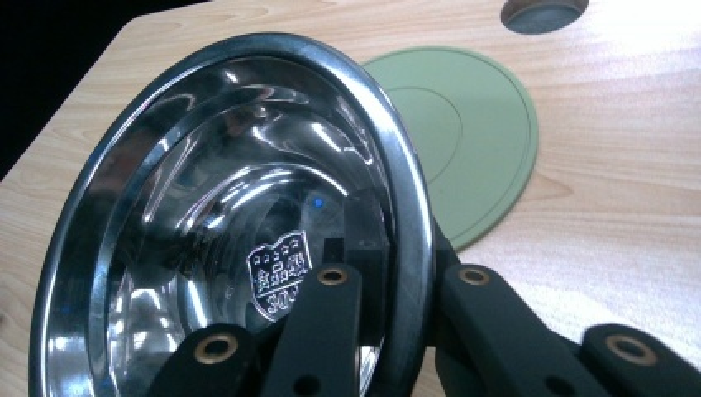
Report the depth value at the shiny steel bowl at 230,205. I'd say 184 mm.
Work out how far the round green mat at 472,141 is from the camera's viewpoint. Roughly 198 mm from the viewpoint.
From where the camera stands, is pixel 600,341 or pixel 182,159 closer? I'd say pixel 600,341.
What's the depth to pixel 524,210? Looks like 173 mm.
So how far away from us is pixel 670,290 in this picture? Maybe 137 mm.
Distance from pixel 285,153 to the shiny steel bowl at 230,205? Roughly 41 mm.
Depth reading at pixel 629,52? Around 191 mm.
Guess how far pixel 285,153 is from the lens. Its depth is about 172 mm.
